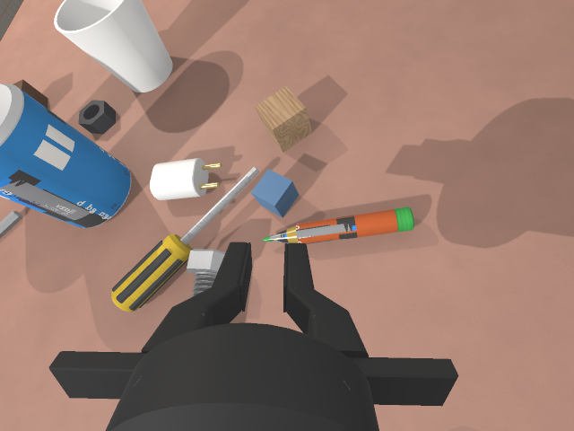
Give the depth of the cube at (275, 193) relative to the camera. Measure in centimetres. 22.1 cm
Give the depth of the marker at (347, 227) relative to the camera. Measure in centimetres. 20.6 cm
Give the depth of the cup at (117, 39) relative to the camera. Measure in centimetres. 28.0 cm
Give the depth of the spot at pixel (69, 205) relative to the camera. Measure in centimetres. 24.4 cm
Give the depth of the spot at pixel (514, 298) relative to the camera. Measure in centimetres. 17.9 cm
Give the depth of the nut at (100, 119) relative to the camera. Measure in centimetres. 32.2 cm
